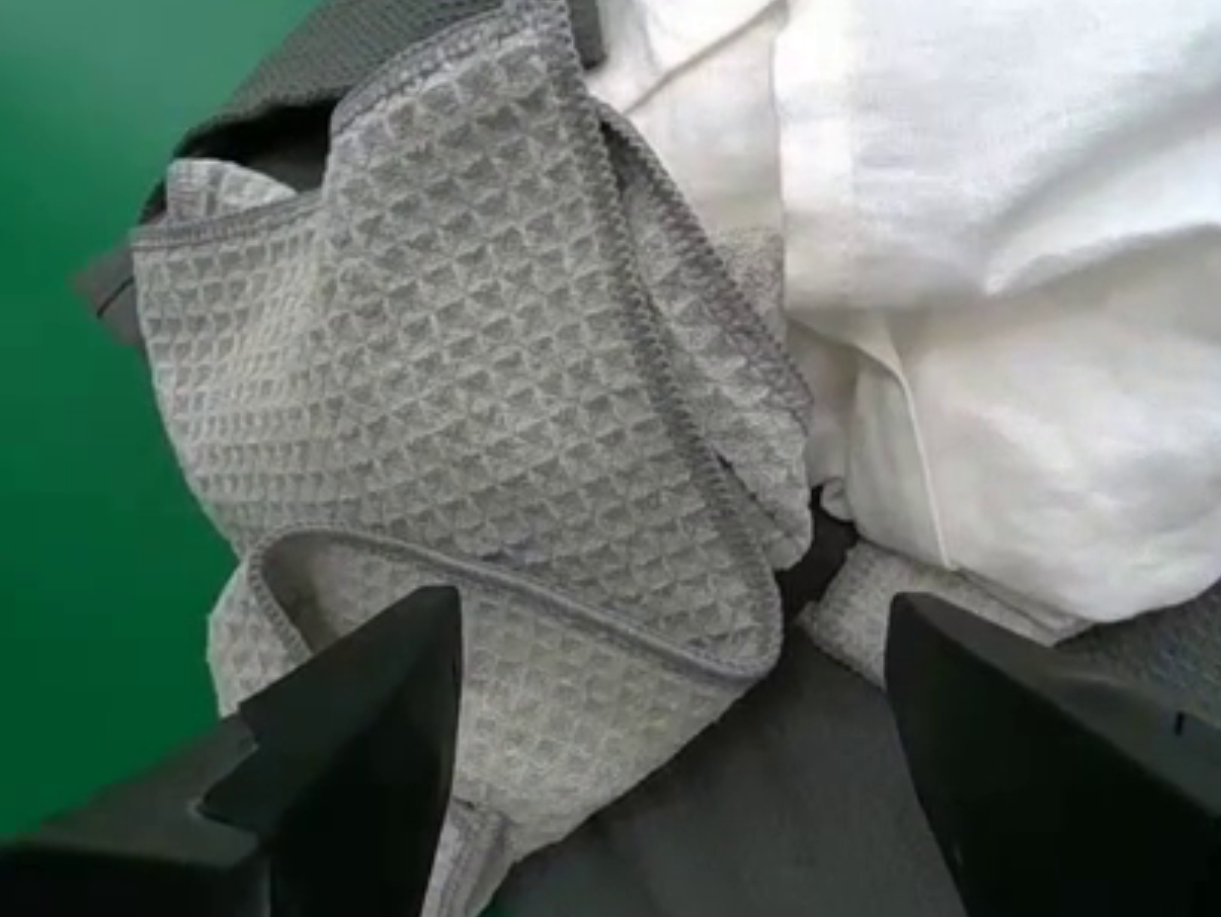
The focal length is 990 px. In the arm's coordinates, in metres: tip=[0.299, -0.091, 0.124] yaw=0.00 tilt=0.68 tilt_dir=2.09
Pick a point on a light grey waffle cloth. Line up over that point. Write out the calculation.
Light grey waffle cloth: at (469, 365)
Where the gripper would land: (821, 659)
Gap right in the image: about -0.052 m
Gap up in the image: about 0.051 m
Image right, in the arm's axes = (cos(yaw), sin(yaw)) = (cos(0.00), sin(0.00)) = (1.000, 0.000)
Image up, in the arm's axes = (-sin(yaw), cos(yaw)) = (0.000, 1.000)
Move = gap right * image right + gap up * image up = -0.052 * (1.000, 0.000) + 0.051 * (0.000, 1.000) = (-0.052, 0.051) m
Target = tip + move = (0.299, -0.091) + (-0.052, 0.051) = (0.247, -0.040) m
Length of the move = sqrt((-0.052)^2 + 0.051^2) = 0.073 m
Lined up before the move (within 0.02 m)? 0.073 >= 0.02, so no
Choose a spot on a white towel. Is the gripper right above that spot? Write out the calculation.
White towel: at (1094, 183)
Where the gripper would land: (821, 659)
Gap right in the image: about 0.054 m
Gap up in the image: about 0.073 m
Image right, in the arm's axes = (cos(yaw), sin(yaw)) = (cos(0.00), sin(0.00)) = (1.000, 0.000)
Image up, in the arm's axes = (-sin(yaw), cos(yaw)) = (0.000, 1.000)
Move = gap right * image right + gap up * image up = 0.054 * (1.000, 0.000) + 0.073 * (0.000, 1.000) = (0.054, 0.073) m
Target = tip + move = (0.299, -0.091) + (0.054, 0.073) = (0.353, -0.018) m
Length of the move = sqrt(0.054^2 + 0.073^2) = 0.091 m
Lined up (within 0.02 m)? 0.091 >= 0.02, so no
